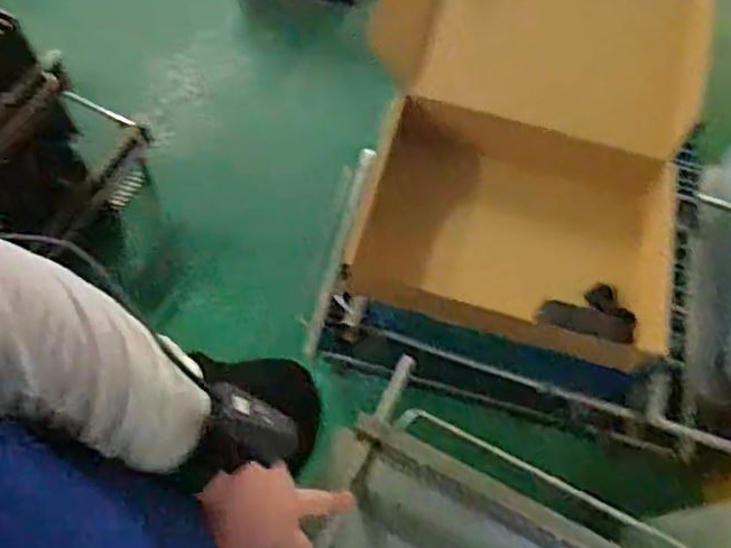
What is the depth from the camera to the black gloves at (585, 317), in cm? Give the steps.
Edge pixels: (541, 304), (636, 328)
Actual size across the line of sight: about 12.5 cm
Apparent size = sqrt((636 - 541)^2 + (328 - 304)^2) = 98 px
Focal length: about 690 px
Distance from the camera = focal length * actual size / apparent size = 690 * 12.5 / 98 = 88.0 cm
